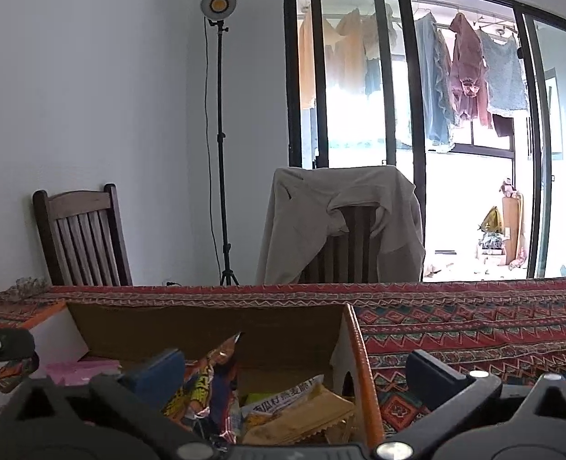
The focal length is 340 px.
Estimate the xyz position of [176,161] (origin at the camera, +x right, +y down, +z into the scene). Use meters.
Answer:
(-0.566, -0.374, 1.736)

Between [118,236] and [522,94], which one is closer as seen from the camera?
[118,236]

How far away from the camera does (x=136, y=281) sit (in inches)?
51.40

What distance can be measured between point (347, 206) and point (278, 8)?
147.5 centimetres

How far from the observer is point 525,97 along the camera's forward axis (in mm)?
2329

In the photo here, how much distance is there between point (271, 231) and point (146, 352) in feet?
2.763

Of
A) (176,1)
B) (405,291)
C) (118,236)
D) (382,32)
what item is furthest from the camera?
(382,32)

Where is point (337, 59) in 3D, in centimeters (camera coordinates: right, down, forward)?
(36.4, -120.8, 216.0)

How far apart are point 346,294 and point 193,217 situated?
1504 millimetres

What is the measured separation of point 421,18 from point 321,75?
120.4 centimetres

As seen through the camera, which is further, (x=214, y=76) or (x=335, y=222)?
(x=214, y=76)

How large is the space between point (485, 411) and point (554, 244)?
8.731 feet

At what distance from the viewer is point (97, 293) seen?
591mm

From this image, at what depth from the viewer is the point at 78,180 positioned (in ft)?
3.142

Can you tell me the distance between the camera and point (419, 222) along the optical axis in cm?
104.4

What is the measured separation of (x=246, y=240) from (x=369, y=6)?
1.831m

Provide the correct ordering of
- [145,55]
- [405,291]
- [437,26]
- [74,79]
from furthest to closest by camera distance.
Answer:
[437,26] → [145,55] → [74,79] → [405,291]

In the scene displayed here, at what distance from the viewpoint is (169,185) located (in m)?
1.660

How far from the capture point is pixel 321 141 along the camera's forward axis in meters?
1.896

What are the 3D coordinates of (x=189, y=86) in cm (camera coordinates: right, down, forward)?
(-54.2, -84.2, 180.5)

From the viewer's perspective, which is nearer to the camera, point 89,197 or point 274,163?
point 89,197

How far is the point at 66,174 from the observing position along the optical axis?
2.942 ft

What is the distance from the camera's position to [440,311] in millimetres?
440
